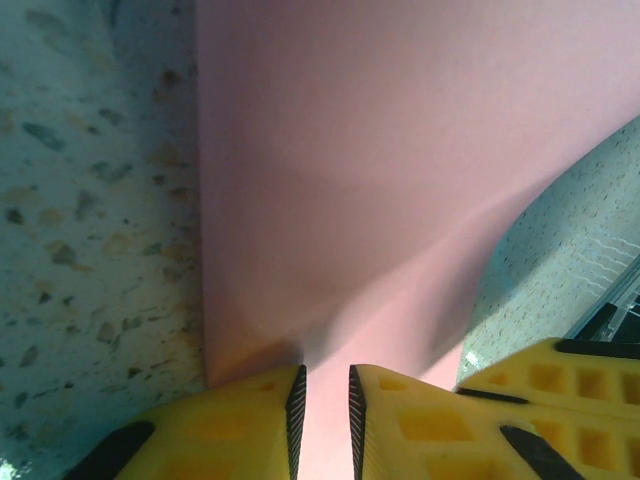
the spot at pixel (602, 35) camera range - 0.120 m
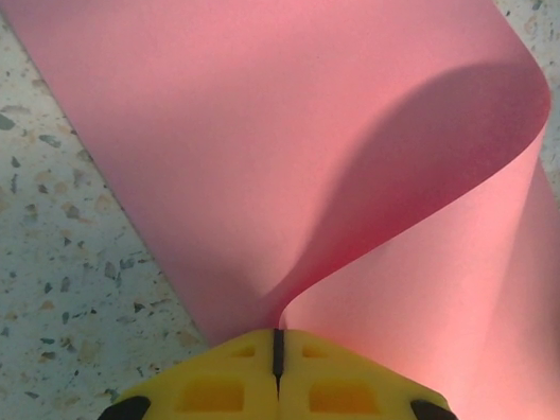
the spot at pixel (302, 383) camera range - 0.067 m
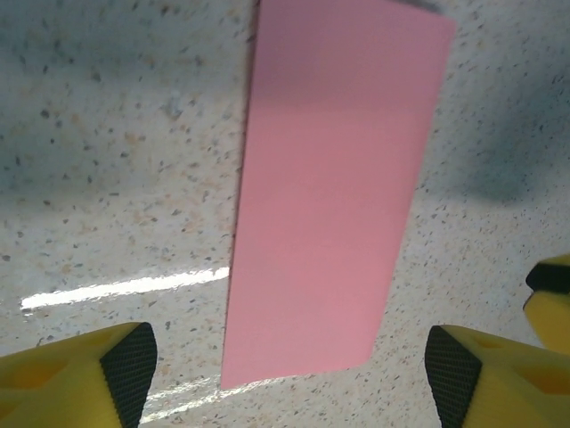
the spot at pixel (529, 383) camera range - 0.063 m
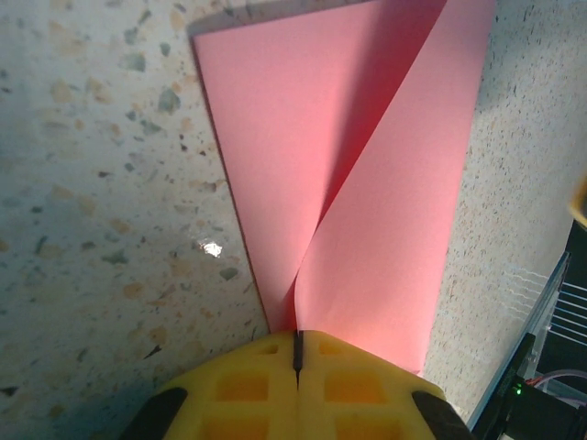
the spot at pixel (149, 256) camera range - 0.060 m
